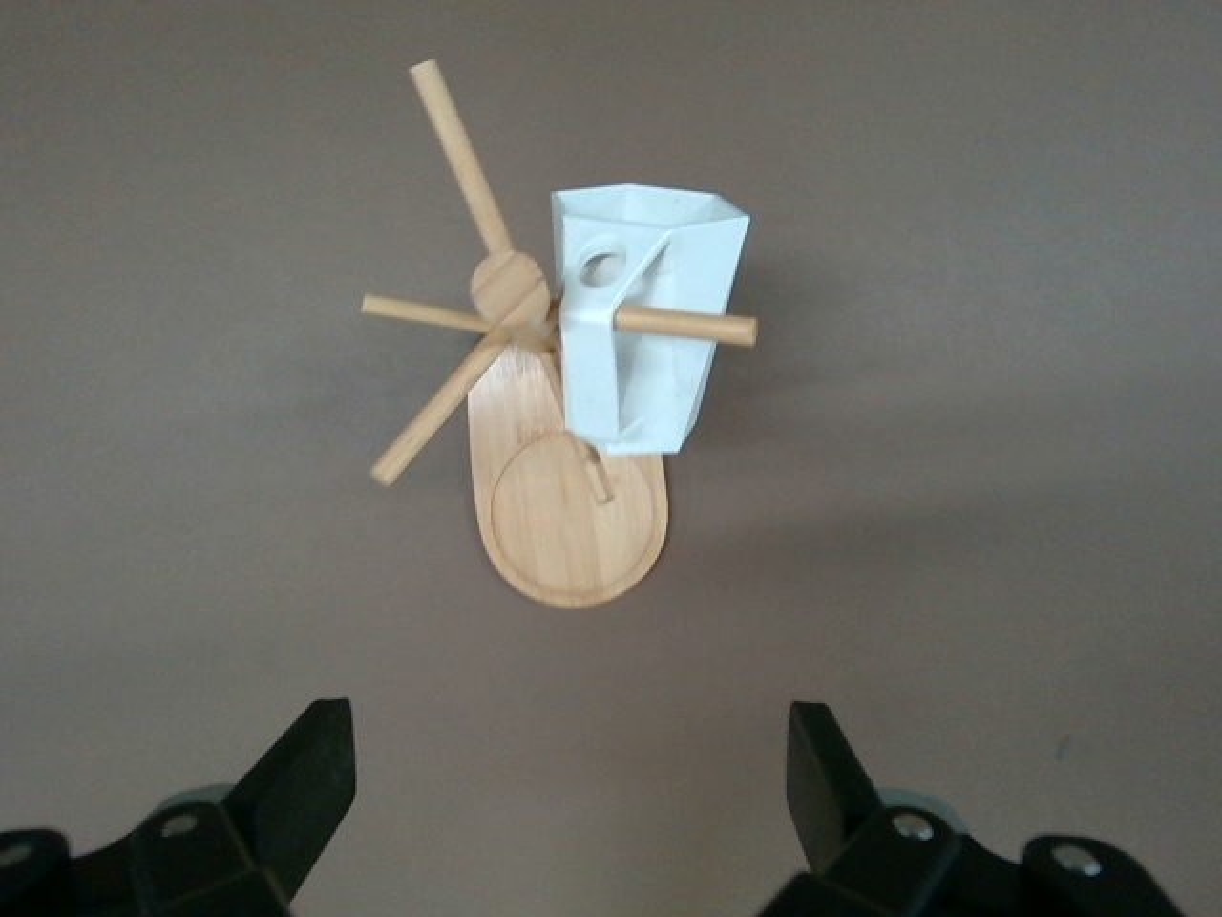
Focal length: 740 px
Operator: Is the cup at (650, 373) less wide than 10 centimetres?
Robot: Yes.
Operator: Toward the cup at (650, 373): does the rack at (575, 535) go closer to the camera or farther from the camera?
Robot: Closer.
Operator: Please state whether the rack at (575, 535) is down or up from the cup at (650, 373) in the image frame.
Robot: Down.
